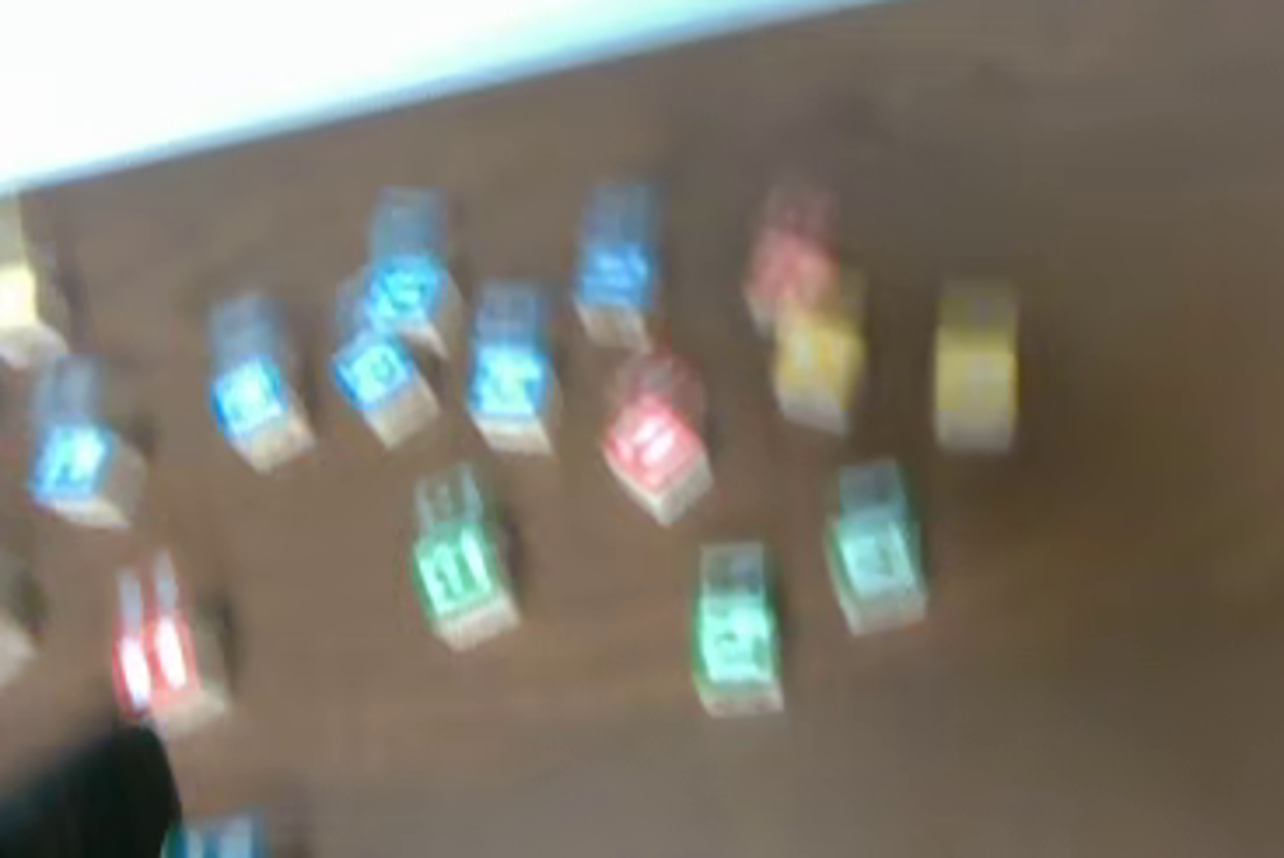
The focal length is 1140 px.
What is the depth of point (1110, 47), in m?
0.569
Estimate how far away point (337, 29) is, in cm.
57.4
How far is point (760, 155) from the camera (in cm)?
55.9
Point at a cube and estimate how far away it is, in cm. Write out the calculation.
Position in the image: (739, 635)
Opposite edges: (738, 544), (738, 712)
Size in pixels = 712 - 544 = 168 px
True size: about 6.5 cm
Distance = focal length * true size / size in pixels = 1140 * 6.5 / 168 = 44.1 cm
